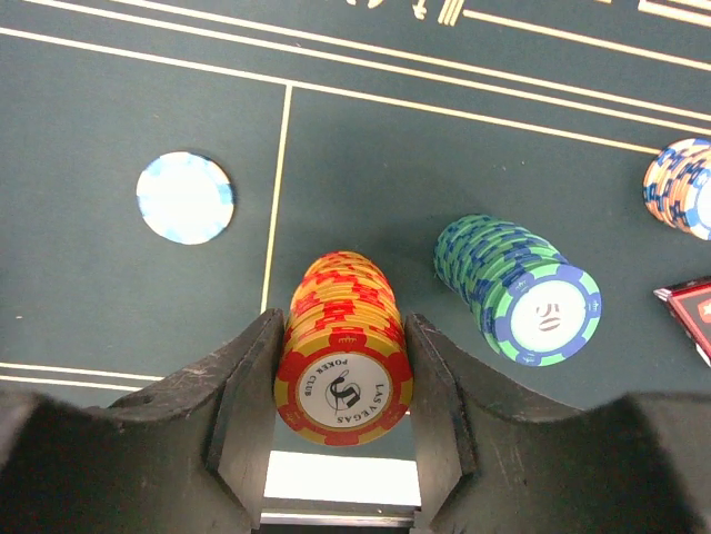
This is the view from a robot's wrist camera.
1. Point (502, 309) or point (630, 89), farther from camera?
point (630, 89)
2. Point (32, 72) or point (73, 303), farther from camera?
point (73, 303)
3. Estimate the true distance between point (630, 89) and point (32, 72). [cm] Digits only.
25.7
